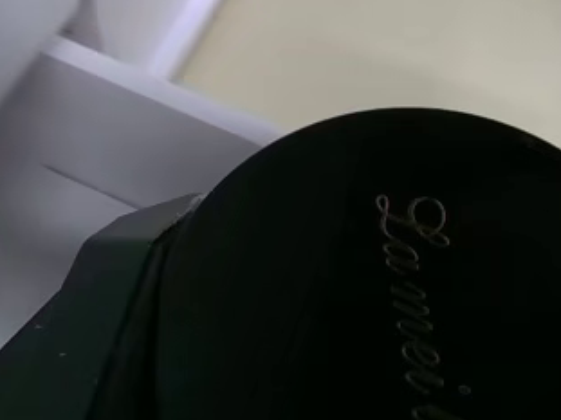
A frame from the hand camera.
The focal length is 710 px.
The depth of the round black compact located at (x=424, y=354) is 7 centimetres.
In this image, the depth of the point at (x=406, y=130) is roughly 8 centimetres.
The point at (x=134, y=365) appears at a camera distance of 7 centimetres.
Of the point at (x=246, y=35) and the point at (x=199, y=110), the one in front from the camera's view is the point at (x=199, y=110).
A string stretched from the point at (x=406, y=130) to the point at (x=65, y=210) would measure 10 centimetres.
